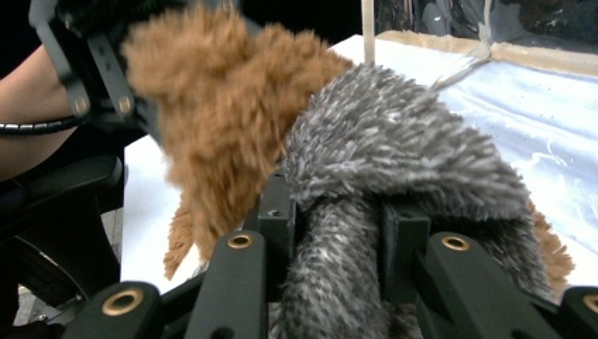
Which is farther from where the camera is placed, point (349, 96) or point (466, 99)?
point (466, 99)

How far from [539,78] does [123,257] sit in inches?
19.25

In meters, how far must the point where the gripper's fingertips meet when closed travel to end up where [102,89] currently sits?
0.125

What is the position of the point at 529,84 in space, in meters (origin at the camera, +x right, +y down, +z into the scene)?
(0.255, -0.094, 0.336)

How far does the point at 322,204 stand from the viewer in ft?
0.270

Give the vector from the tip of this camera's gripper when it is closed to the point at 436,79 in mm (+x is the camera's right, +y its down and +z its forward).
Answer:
(174, -126, 294)

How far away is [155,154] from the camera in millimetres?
481

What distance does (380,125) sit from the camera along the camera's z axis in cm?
8.4

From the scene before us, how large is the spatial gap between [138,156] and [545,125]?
533mm

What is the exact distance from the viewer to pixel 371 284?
7.3 centimetres

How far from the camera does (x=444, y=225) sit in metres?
0.084

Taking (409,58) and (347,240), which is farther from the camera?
(409,58)

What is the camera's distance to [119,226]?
151.8 cm

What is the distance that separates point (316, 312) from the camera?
0.065 meters

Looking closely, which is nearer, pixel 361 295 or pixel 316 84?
pixel 361 295

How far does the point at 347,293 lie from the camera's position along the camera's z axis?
6.7 cm

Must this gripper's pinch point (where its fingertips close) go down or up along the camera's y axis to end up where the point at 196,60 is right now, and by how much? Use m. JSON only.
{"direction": "up", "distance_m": 0.048}

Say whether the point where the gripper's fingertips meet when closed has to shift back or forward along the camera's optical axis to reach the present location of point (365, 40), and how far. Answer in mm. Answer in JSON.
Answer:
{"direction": "forward", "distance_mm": 184}

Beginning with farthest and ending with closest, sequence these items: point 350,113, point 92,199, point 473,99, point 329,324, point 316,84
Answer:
point 92,199 > point 473,99 > point 316,84 > point 350,113 > point 329,324

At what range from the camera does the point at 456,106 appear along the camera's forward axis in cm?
34.5

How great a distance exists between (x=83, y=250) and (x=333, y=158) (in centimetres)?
52.3

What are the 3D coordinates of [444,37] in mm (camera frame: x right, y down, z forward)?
(224, -202, 467)

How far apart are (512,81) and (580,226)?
213 millimetres

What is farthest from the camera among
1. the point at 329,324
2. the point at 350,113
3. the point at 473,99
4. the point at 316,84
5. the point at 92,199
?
the point at 92,199

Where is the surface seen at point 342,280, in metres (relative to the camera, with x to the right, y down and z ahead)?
(0.010, 0.025, 0.068)

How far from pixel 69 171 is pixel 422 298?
50.8cm
